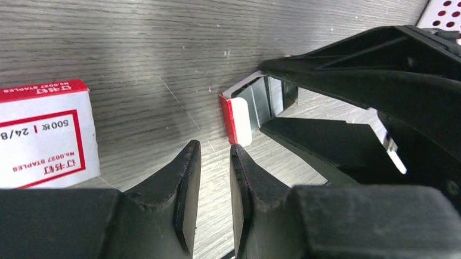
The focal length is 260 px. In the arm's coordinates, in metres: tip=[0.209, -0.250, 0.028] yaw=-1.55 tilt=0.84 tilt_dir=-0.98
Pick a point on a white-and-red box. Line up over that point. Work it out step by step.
White-and-red box: pixel (30, 138)
Going straight down, the gripper lands at: (197, 138)
Offset right in the picture ≈ -0.079 m
Offset up in the picture ≈ 0.038 m
Picture right, in the arm's axes = (cos(yaw), sin(yaw)) = (cos(-1.55), sin(-1.55)) = (0.021, -1.000)
Picture up, in the arm's axes = (-sin(yaw), cos(yaw)) = (1.000, 0.021)
Move = offset right × picture right + offset up × picture up = -0.079 × (0.021, -1.000) + 0.038 × (1.000, 0.021) = (0.036, 0.080) m
New position = tip + move = (0.209, -0.250) + (0.036, 0.080) = (0.245, -0.170) m
Length of the move = √(0.036² + 0.080²) = 0.088 m
Already lined up (within 0.02 m)? 0.088 ≥ 0.02, so no
